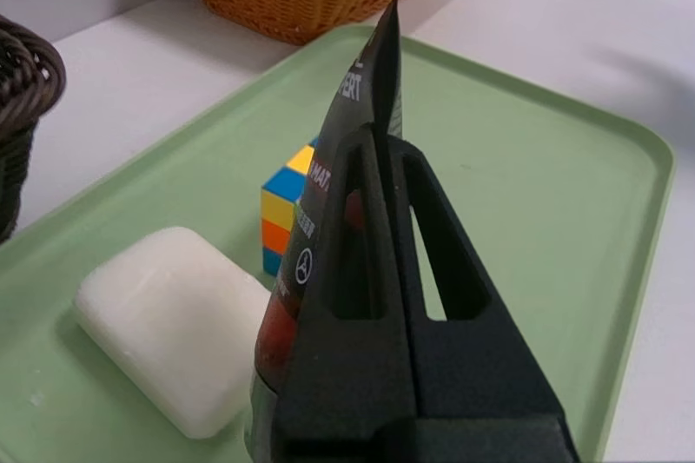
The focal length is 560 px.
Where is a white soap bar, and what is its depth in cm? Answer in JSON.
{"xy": [171, 304], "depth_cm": 22.8}
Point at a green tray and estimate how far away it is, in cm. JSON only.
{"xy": [553, 169], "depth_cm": 36.0}
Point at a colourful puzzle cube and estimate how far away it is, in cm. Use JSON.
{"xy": [283, 188], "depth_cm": 24.4}
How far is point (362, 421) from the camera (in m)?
0.06
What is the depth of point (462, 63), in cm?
43.7
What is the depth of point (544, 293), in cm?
28.3
